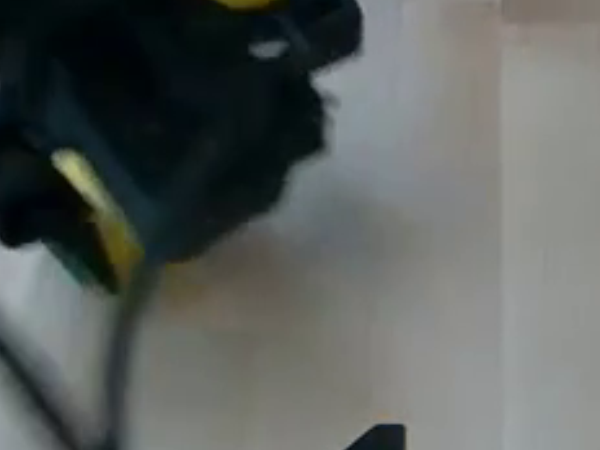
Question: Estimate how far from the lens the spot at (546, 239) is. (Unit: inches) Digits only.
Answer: 12.8

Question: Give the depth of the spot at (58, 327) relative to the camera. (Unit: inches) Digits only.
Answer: 13.5

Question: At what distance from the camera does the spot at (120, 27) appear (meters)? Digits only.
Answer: 0.234

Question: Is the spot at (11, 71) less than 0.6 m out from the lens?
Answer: Yep

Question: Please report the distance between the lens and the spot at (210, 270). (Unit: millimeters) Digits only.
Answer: 345

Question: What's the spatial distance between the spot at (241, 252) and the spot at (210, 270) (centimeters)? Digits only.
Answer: 1.4

